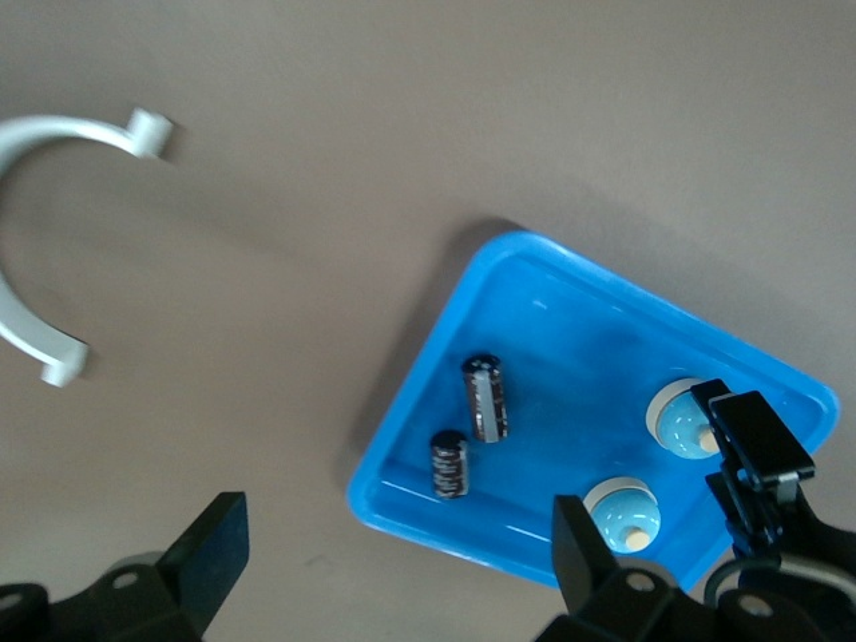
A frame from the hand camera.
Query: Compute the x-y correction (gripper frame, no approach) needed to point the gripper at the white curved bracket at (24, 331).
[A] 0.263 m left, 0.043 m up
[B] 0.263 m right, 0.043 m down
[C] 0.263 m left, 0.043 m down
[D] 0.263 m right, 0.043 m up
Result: [A] 0.263 m left, 0.043 m up
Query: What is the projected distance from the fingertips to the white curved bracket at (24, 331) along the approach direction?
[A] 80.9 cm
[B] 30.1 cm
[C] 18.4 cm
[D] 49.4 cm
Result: [C] 18.4 cm
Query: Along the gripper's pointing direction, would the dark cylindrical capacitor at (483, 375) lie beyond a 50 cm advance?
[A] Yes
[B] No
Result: [B] No
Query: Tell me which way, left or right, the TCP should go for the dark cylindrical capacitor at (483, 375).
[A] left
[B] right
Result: [B] right
